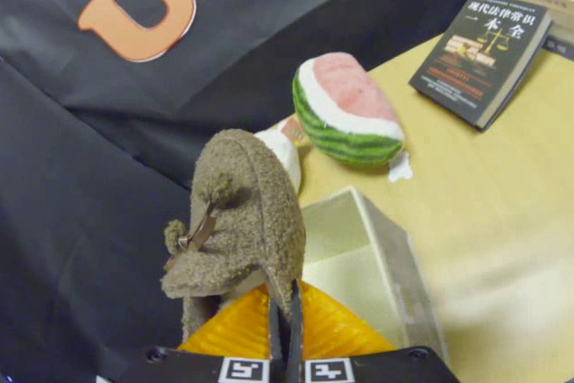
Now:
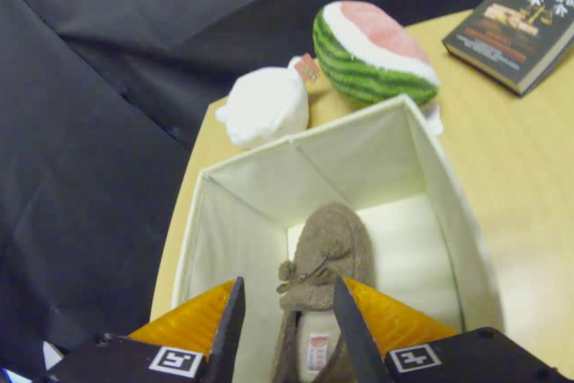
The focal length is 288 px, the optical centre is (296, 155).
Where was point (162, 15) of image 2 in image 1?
[157, 83]
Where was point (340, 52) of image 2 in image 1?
[315, 121]
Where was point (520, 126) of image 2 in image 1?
[481, 161]
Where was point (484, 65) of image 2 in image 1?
[447, 104]
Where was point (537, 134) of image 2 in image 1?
[498, 166]
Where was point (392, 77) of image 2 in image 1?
[359, 140]
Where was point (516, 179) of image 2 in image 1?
[477, 212]
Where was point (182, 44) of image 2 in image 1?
[181, 107]
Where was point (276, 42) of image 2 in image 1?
[265, 96]
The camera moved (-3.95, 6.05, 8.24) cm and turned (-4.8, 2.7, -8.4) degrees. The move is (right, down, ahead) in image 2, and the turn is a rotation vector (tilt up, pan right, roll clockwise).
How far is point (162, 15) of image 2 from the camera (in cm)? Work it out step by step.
Same point in image 1: (157, 83)
Lens distortion: too large to triangulate
Depth by eye ≈ 60.0 cm
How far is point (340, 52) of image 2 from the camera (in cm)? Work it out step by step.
Same point in image 1: (315, 121)
Lens distortion: too large to triangulate
Depth by eye ≈ 35.0 cm
